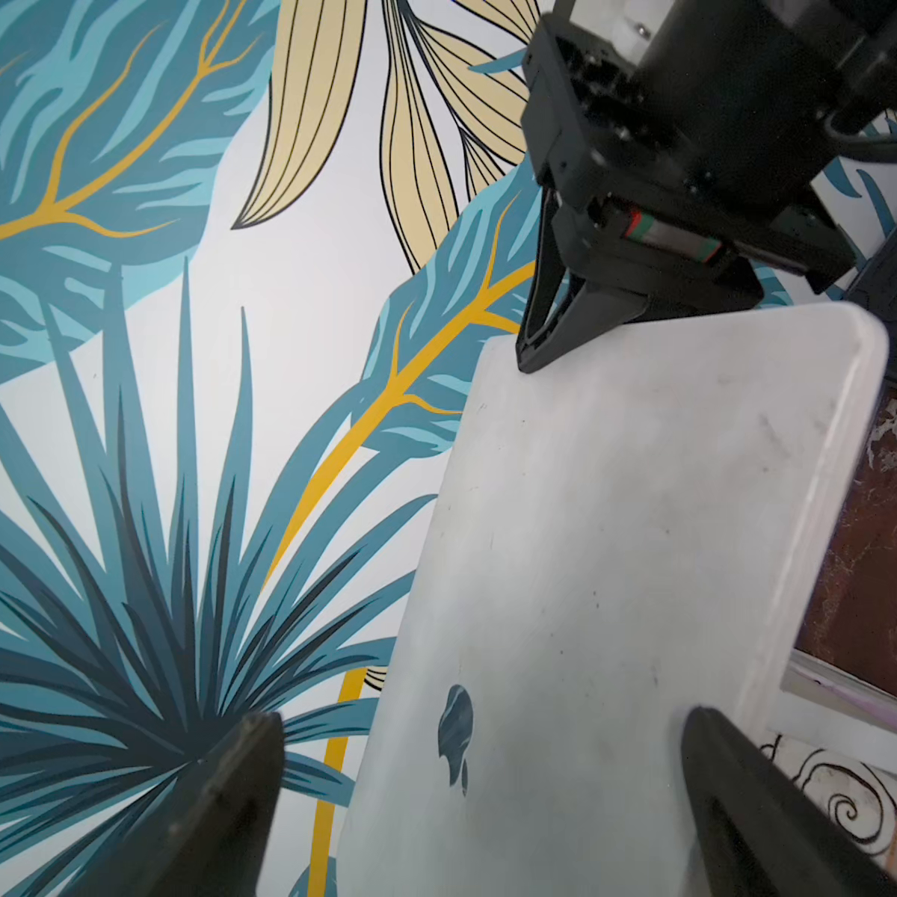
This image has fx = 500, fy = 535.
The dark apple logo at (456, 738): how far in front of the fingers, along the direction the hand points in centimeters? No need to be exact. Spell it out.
Six centimetres
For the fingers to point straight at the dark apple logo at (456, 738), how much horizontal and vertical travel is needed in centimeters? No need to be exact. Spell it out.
Left one centimetre, down nine centimetres
